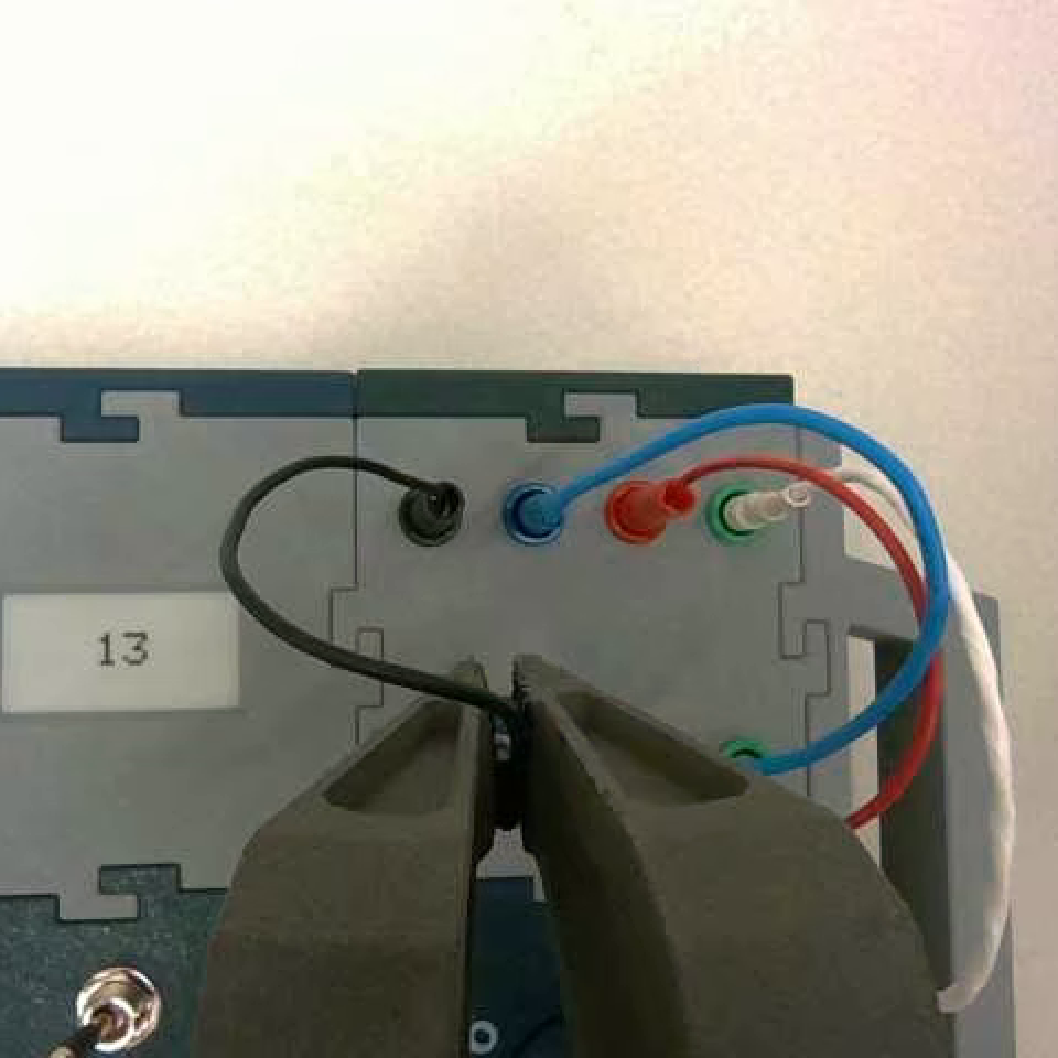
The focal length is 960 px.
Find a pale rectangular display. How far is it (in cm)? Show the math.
Location: (128, 651)
Edge pixels: (2, 654), (236, 650)
Apparent size = √((236 − 2)² + (654 − 650)²) = 234 px
Actual size ≈ 4.8 cm
Depth = focal length × actual size / apparent size = 960 × 4.8 / 234 = 19.7 cm
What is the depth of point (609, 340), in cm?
30.2
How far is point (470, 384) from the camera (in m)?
0.210
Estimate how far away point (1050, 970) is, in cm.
30.3
